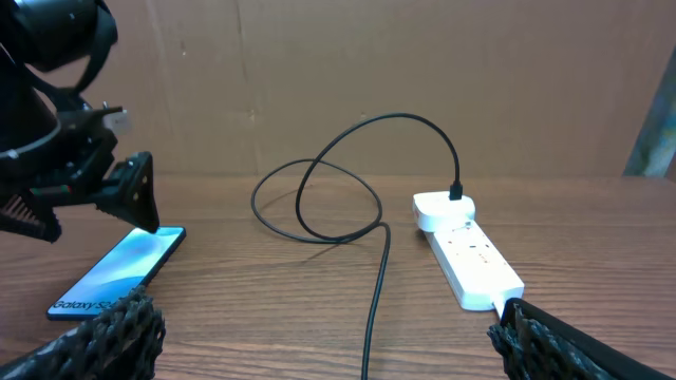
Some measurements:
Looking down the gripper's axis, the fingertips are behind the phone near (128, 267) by 24.2 centimeters.
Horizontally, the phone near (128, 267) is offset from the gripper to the left.
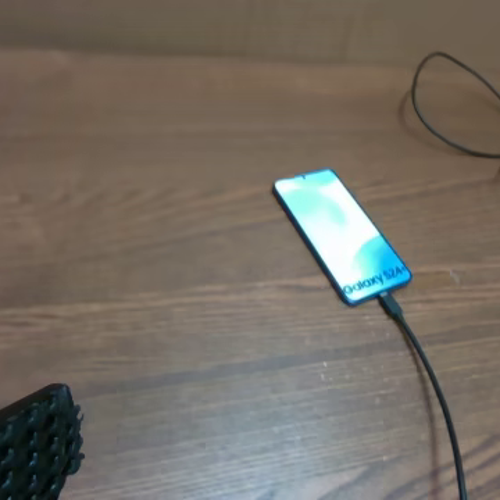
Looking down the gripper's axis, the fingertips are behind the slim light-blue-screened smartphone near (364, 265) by 29.9 centimeters.
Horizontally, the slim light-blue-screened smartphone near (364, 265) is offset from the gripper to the right.
